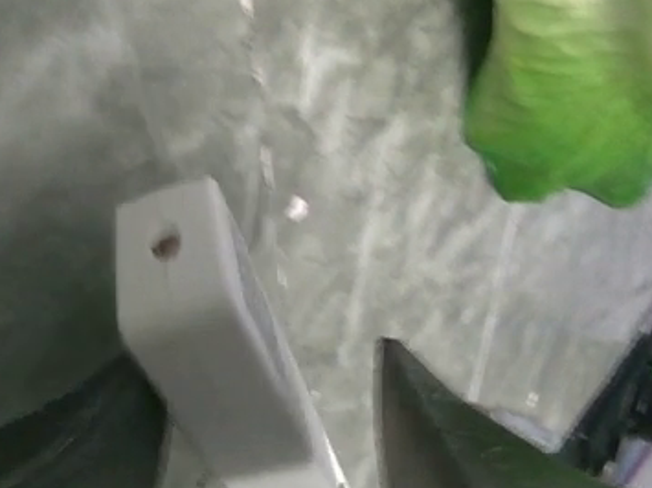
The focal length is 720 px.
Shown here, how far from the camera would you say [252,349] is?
0.369 ft

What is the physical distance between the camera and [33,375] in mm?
136

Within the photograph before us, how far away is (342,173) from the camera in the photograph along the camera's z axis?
19.8 cm

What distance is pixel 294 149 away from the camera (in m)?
0.180

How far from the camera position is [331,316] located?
0.696 ft

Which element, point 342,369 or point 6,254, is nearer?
point 6,254

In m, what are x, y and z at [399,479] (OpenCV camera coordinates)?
(0.011, 0.037, 0.111)

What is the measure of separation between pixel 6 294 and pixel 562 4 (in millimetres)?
148

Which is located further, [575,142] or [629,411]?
[629,411]

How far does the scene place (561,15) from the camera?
0.619 feet

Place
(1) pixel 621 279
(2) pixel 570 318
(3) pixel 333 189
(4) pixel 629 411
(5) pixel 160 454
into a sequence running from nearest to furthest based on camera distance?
(5) pixel 160 454, (3) pixel 333 189, (2) pixel 570 318, (1) pixel 621 279, (4) pixel 629 411

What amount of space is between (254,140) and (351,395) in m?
0.101

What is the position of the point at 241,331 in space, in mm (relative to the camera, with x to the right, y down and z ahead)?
(-13, 13, 109)

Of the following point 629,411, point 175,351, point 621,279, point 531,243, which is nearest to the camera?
point 175,351

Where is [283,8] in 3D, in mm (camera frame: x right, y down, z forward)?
(-10, -54, 165)

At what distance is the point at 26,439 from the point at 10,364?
0.161 ft

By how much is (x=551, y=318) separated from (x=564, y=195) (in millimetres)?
69

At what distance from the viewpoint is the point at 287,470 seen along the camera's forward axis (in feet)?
0.462

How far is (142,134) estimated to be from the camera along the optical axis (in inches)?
5.62

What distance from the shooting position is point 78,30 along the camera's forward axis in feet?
0.415

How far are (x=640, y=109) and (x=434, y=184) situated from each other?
0.065m

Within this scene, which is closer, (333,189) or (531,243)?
(333,189)

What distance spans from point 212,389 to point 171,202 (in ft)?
0.102
